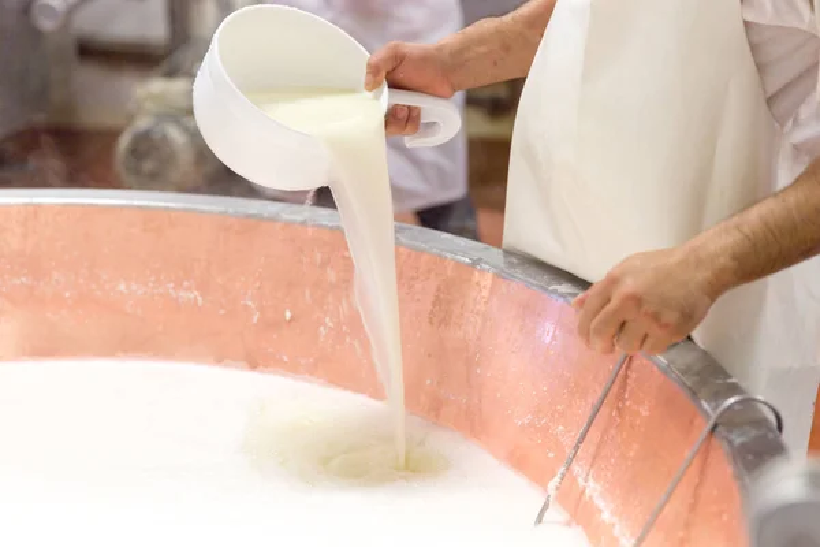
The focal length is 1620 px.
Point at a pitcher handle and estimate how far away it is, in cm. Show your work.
Pixel: (431, 118)
Edges: (391, 89), (454, 136)
Apparent size = sqrt((454 - 391)^2 + (136 - 89)^2) = 79 px
Actual size ≈ 8.0 cm
Depth = focal length * actual size / apparent size = 1620 * 8.0 / 79 = 164.1 cm
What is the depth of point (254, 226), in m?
1.73
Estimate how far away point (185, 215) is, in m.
1.75
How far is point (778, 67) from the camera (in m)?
1.43
